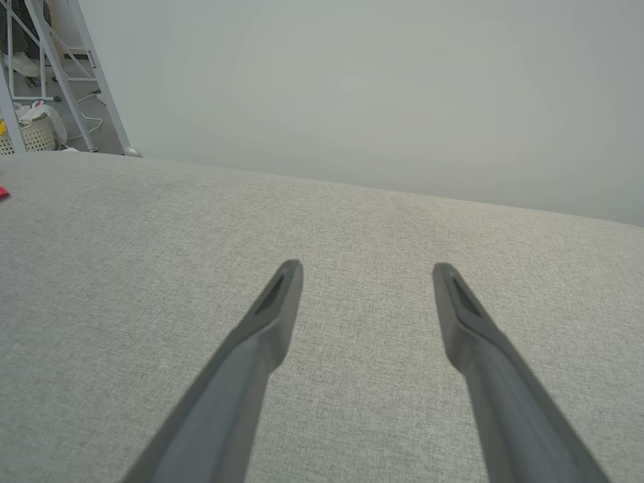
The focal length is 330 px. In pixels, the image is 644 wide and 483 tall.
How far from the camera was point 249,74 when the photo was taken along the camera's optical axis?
23.10 inches

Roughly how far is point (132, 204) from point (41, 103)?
4.383 ft

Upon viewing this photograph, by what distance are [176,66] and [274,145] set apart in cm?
22.5

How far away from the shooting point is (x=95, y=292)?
28.1 centimetres

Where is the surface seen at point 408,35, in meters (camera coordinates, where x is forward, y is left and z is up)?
(0.462, -0.125, 0.299)

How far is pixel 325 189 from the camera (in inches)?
16.29

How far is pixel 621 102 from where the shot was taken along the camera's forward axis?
1.352 feet

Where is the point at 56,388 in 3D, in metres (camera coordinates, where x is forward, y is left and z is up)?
(0.221, 0.170, -0.094)

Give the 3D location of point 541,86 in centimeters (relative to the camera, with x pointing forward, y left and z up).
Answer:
(43.8, -31.5, 22.4)

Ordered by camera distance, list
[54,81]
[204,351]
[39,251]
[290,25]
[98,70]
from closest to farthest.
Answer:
1. [204,351]
2. [39,251]
3. [290,25]
4. [98,70]
5. [54,81]

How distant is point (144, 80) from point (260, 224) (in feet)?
1.73

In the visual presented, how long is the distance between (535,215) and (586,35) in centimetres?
25.3

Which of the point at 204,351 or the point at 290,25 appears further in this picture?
the point at 290,25

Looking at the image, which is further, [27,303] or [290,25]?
[290,25]

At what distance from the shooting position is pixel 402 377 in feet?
0.69

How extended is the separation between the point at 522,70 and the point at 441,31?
5.02 inches

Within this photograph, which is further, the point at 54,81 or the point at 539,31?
the point at 54,81

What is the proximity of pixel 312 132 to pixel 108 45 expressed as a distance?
1.410ft

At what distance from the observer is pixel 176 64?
625mm

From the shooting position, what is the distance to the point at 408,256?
1.006ft

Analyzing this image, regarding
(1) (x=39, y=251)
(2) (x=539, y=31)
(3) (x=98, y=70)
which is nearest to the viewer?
(1) (x=39, y=251)

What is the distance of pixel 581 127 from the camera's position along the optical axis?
0.45 metres

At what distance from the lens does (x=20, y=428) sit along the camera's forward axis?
7.99 inches
